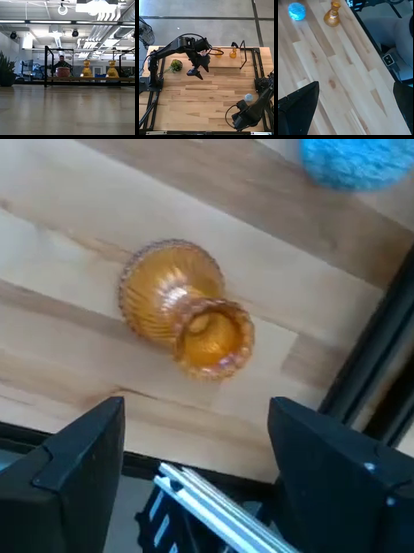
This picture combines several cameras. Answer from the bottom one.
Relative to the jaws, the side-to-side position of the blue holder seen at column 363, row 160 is 9.4 centimetres right.
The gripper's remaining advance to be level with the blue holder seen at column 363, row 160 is 12.3 centimetres.
